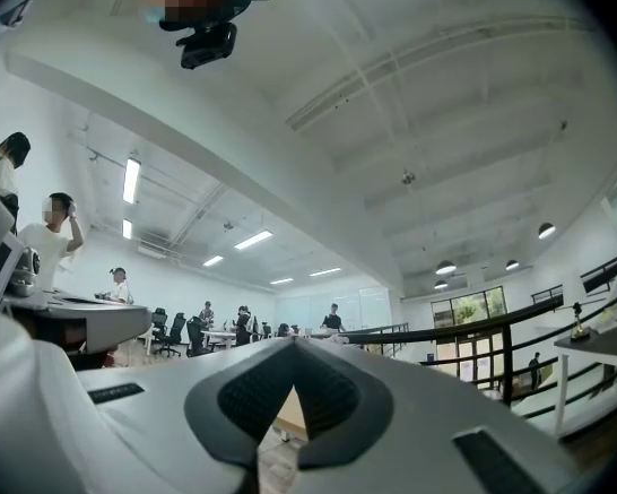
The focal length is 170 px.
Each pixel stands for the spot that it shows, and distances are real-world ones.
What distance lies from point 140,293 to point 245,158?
614.6cm

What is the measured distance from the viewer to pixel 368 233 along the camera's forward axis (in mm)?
3713

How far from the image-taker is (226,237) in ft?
16.922

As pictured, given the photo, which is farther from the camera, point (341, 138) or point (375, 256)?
point (375, 256)

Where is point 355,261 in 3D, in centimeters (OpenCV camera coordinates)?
(82.6, 25.6, 297.4)

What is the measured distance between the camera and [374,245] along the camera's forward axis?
154.19 inches

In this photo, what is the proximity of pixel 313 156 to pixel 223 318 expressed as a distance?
6.687m

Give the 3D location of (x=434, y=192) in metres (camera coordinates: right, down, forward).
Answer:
(2.887, -1.237, 3.408)

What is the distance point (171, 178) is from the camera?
2433 mm

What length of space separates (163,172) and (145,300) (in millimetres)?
4568

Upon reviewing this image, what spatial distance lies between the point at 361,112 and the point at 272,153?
1460 mm

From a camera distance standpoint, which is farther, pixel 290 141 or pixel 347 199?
pixel 347 199

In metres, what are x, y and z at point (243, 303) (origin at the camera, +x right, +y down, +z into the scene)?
(-2.853, 2.510, 7.030)

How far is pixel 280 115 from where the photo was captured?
1.823 meters

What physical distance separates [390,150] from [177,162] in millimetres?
3469

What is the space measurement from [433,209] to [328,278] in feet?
14.253

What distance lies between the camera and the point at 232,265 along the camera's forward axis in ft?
22.420

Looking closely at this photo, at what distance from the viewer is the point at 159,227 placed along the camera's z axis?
4014 millimetres

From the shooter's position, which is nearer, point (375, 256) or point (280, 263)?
point (375, 256)

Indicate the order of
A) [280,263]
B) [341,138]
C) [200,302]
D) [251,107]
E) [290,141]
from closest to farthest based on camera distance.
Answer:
[251,107]
[290,141]
[341,138]
[200,302]
[280,263]

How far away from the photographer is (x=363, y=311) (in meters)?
5.331

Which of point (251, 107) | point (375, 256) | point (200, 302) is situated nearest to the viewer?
point (251, 107)

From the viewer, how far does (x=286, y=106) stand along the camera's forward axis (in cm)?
172.8
